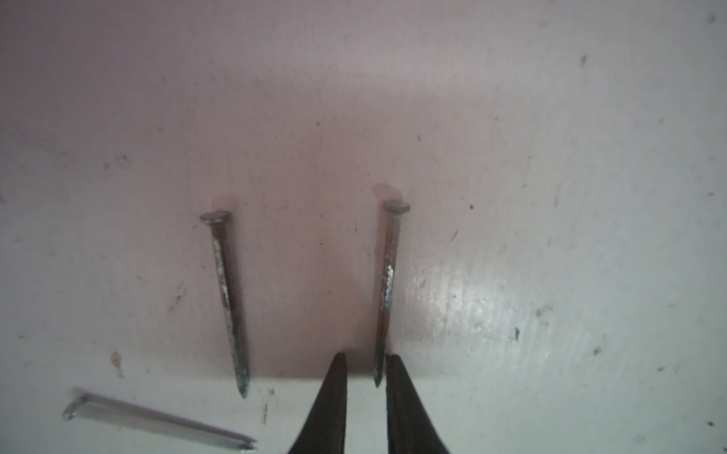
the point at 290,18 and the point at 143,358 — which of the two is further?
the point at 143,358

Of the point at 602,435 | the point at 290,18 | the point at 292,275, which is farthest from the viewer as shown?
the point at 602,435

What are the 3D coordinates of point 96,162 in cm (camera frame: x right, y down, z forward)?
(-7.9, -1.8, 7.5)

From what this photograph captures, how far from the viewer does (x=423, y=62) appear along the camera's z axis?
71mm

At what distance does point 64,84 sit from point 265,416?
120 millimetres

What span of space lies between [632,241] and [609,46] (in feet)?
0.195

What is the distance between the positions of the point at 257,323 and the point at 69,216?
0.065 metres

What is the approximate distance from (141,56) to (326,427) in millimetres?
102

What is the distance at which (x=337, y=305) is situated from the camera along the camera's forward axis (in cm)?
9.1

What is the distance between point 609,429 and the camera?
11.2 cm

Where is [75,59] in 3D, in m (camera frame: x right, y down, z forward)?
(-0.077, -0.042, 0.068)

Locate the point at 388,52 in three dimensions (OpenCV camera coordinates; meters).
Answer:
(0.007, -0.045, 0.070)

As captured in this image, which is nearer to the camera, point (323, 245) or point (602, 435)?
point (323, 245)

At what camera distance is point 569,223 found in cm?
8.5

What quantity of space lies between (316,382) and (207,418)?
1.82 inches

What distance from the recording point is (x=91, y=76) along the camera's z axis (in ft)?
0.227

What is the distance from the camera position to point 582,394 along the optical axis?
4.16 inches

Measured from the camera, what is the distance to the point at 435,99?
7.3 cm

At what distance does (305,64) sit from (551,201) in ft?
0.279

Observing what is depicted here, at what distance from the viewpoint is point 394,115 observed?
0.074 metres

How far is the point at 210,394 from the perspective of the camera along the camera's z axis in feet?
0.327

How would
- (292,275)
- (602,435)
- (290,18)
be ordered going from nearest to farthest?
(290,18)
(292,275)
(602,435)

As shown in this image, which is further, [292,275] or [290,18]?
[292,275]
